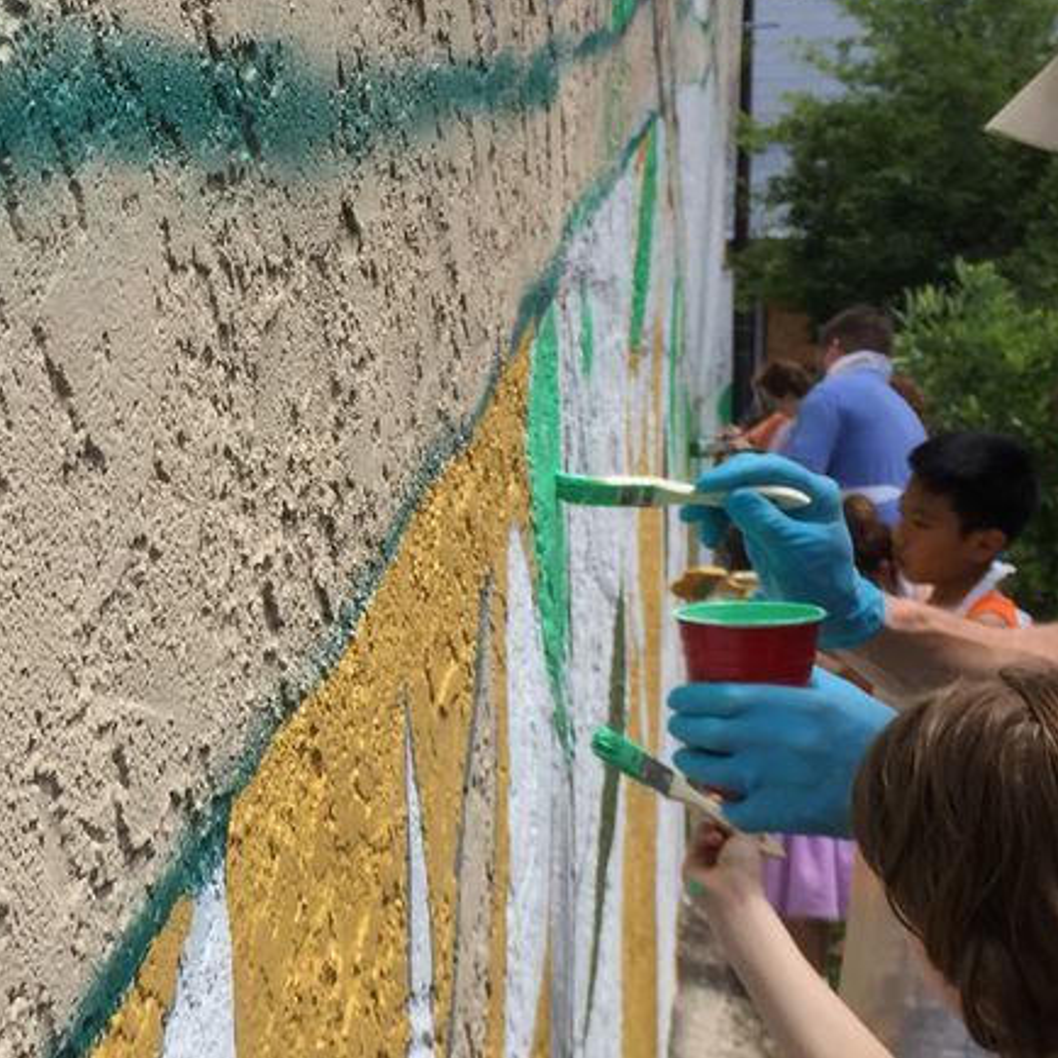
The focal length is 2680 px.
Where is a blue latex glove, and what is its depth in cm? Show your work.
Pixel: (778, 749)
Opposite edges: (669, 734), (861, 761)
Apparent span = sqrt((861 - 669)^2 + (761 - 734)^2) = 194 px
Actual span ≈ 11.9 cm
Depth = focal length * actual span / apparent span = 2680 * 11.9 / 194 = 164.4 cm
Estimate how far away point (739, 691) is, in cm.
164.3
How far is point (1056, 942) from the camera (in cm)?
131.9
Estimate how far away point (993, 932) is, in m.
1.35
